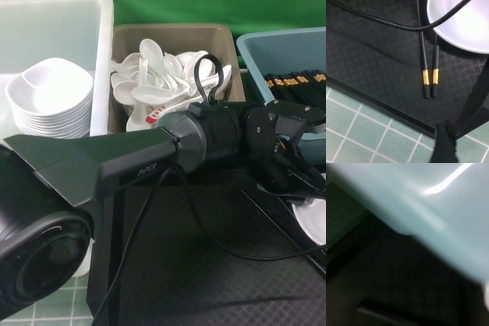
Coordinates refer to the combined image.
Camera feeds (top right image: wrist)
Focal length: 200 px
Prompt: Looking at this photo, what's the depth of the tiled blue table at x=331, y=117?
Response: Approximately 0.294 meters

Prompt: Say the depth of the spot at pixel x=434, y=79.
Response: Approximately 0.288 meters

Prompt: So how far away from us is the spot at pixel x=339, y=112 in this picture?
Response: Approximately 0.294 meters

